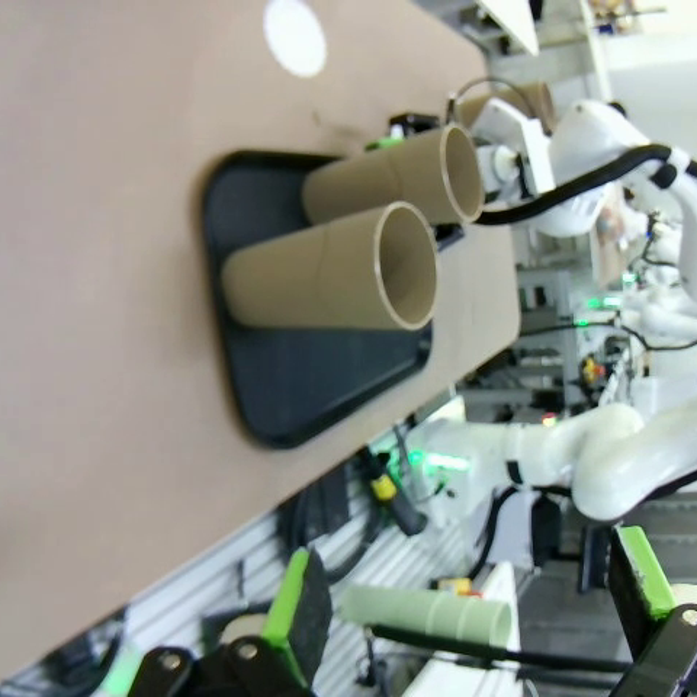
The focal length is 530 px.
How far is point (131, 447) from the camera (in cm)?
32.6
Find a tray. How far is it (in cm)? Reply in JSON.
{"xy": [325, 378], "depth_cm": 52.1}
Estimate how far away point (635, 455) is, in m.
0.756
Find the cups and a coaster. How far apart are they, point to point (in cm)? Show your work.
Cups: at (331, 267), depth: about 33.4 cm
Coaster: at (296, 35), depth: about 47.2 cm
Difference across the image: about 28.9 cm
Depth difference = 47.2 - 33.4 = 13.8 cm
Straight-line distance = sqrt(difference across the image^2 + depth difference^2) = sqrt(28.9^2 + 13.8^2) = 32.0 cm
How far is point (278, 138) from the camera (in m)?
0.459
